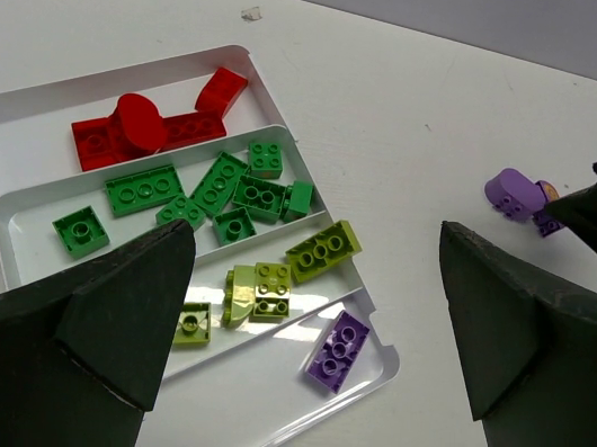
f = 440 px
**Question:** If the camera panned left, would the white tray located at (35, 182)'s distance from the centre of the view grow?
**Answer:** no

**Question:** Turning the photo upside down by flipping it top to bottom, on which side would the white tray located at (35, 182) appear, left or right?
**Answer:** left

